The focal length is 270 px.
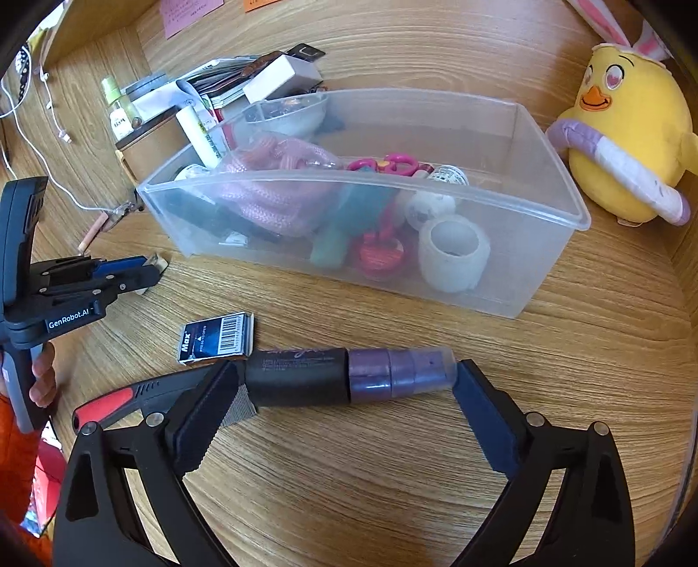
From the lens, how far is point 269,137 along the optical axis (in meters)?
0.179

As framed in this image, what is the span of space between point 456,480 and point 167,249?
0.289 meters

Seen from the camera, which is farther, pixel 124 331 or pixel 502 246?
pixel 124 331

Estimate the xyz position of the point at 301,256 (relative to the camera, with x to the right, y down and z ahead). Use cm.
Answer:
(-2.4, -1.9, 15.3)

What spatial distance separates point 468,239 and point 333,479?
0.116m

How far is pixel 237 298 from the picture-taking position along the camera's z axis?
16.9cm

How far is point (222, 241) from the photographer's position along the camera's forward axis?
173mm

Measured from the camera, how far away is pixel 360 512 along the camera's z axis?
8.5cm

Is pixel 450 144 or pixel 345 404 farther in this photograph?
pixel 450 144

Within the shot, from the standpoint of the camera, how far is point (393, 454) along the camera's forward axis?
100 millimetres

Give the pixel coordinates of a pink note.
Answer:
(188, 11)

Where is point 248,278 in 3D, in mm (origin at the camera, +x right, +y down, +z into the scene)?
(-66, -8, 178)

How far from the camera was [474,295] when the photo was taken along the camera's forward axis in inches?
4.89

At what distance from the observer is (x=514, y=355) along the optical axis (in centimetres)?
11.4

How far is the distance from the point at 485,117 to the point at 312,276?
0.189 meters

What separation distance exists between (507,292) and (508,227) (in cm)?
4.3

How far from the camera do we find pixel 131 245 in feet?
0.831

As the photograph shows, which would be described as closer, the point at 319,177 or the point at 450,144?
the point at 319,177

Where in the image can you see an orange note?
[259, 4]
